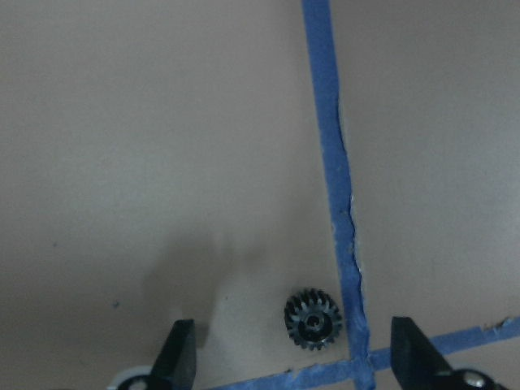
The TCP must translate sideways to align with the small black bearing gear seen at (x=314, y=319), by 0.8 cm to the right.
The small black bearing gear seen at (x=314, y=319) appears at a camera distance of 15.1 cm.
